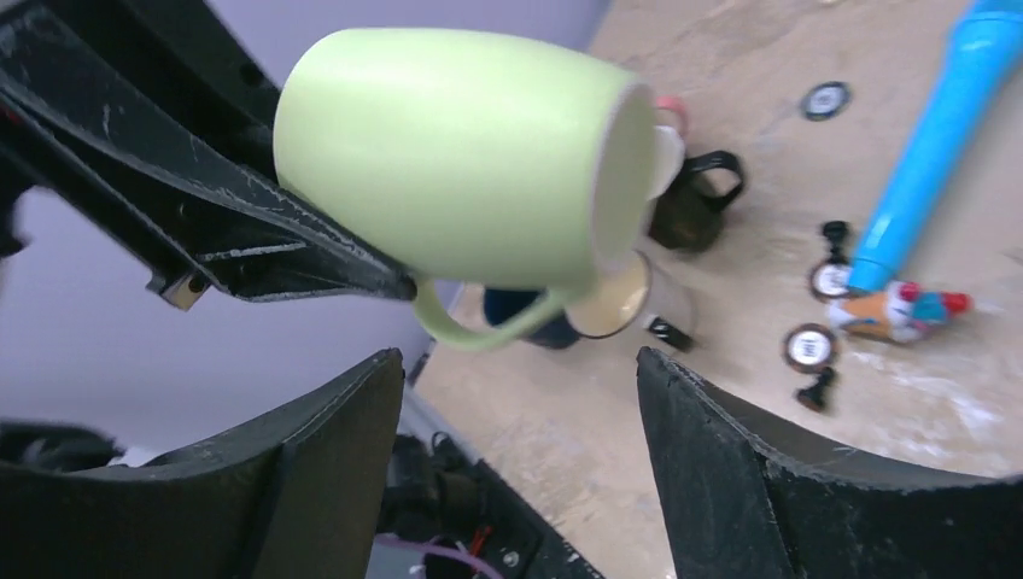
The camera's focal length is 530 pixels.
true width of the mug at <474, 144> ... 103 mm
